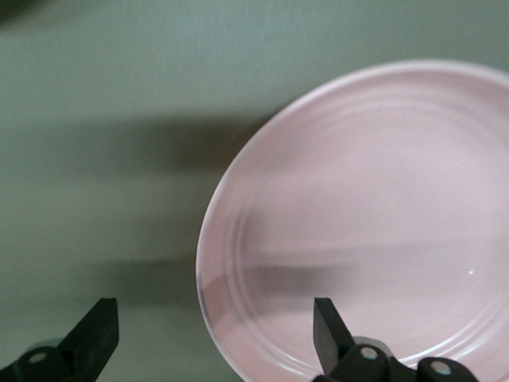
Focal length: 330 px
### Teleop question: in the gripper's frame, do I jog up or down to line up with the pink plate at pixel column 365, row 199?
You'd move up.

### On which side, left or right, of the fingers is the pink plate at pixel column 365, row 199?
I'm going with right.

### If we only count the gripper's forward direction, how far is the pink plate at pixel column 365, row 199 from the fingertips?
1.2 centimeters ahead.

